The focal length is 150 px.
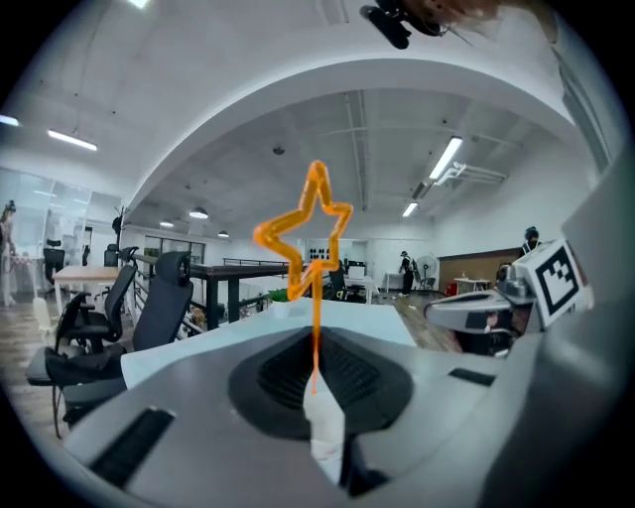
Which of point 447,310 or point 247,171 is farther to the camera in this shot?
point 247,171

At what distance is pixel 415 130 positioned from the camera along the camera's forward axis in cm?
196.2

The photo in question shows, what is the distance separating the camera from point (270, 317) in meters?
0.736

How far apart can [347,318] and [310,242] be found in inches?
190.47

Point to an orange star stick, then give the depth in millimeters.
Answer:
(309, 233), 5417 millimeters

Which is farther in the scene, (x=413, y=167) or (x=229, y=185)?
(x=229, y=185)

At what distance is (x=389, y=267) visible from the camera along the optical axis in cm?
513.7

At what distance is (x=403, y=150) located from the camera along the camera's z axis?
8.345 ft

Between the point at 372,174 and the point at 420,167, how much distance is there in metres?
1.213

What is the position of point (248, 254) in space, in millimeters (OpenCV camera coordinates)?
(-2558, 42, 5323)

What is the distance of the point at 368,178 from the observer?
3593mm

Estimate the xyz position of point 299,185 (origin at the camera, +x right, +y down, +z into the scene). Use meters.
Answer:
(-0.554, -2.147, 4.433)

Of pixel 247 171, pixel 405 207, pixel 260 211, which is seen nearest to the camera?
pixel 247 171

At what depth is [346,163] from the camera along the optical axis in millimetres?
3308

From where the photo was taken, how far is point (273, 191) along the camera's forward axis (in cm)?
477.9

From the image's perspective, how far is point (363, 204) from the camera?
5177 millimetres

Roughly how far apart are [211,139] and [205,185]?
3.819m

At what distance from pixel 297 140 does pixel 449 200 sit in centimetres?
492.5
